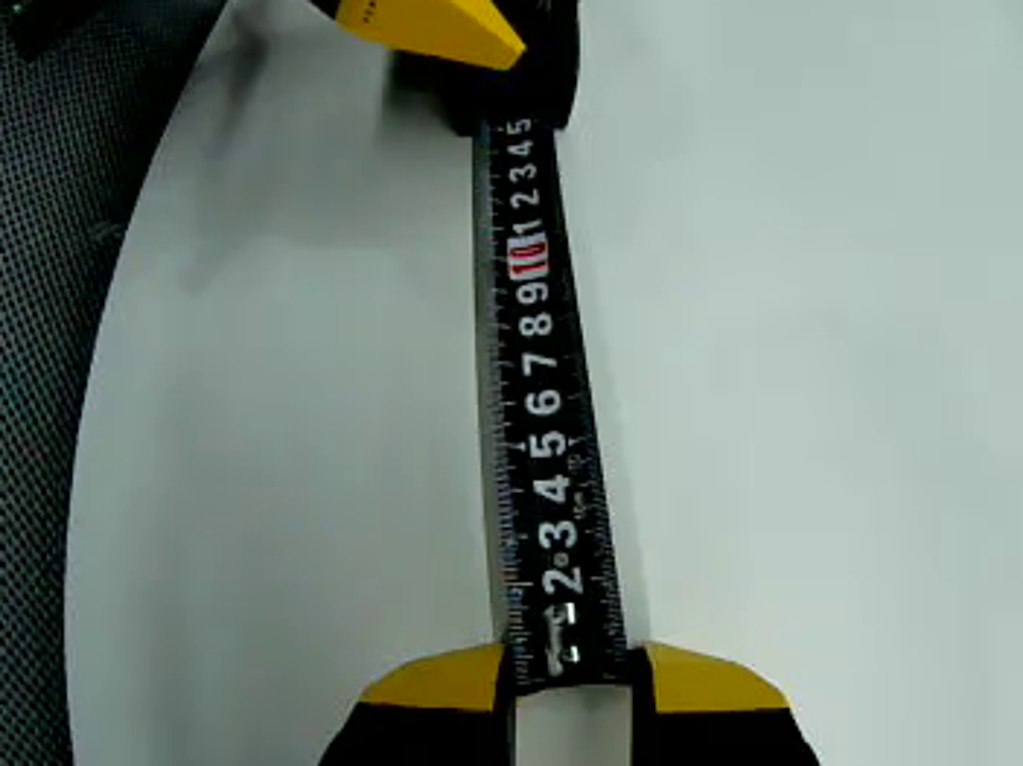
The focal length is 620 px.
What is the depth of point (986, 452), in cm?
14.1
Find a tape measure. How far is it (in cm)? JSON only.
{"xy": [563, 627], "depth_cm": 10.8}
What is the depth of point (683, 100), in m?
0.193
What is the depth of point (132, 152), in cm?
21.1
